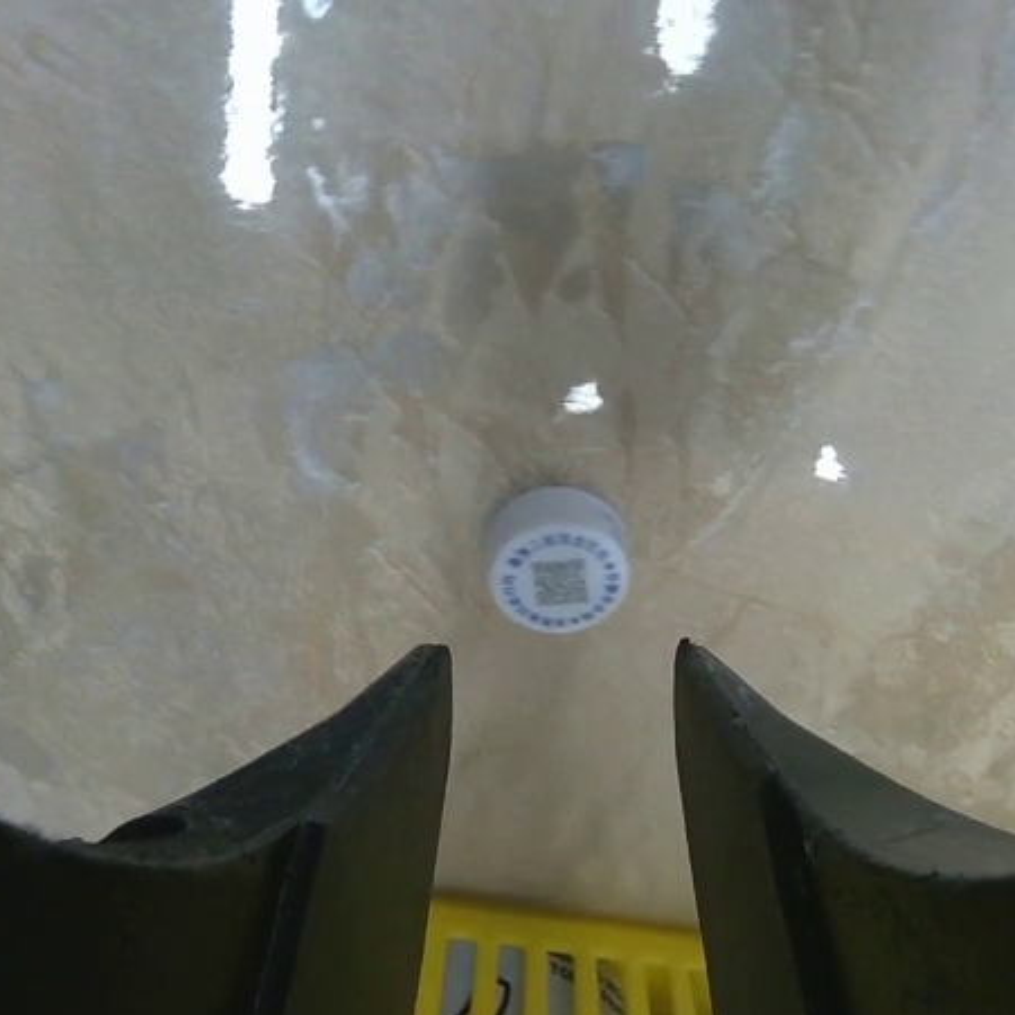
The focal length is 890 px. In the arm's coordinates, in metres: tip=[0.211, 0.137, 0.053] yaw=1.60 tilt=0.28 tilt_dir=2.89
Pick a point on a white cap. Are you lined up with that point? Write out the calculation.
White cap: at (557, 541)
Where the gripper would land: (545, 536)
Gap right in the image ~ 0.003 m
Gap up in the image ~ -0.002 m
Image right, in the arm's axes = (cos(yaw), sin(yaw)) = (cos(1.60), sin(1.60)) = (-0.029, 1.000)
Image up, in the arm's axes = (-sin(yaw), cos(yaw)) = (-1.000, -0.029)
Move = gap right * image right + gap up * image up = 0.003 * (-0.029, 1.000) + (-0.002) * (-1.000, -0.029) = (0.002, 0.003) m
Target = tip + move = (0.211, 0.137) + (0.002, 0.003) = (0.213, 0.140) m
Distance to move = sqrt(0.002**2 + 0.003**2) = 0.004 m
Lined up (within 0.02 m)? 0.004 < 0.02, so yes
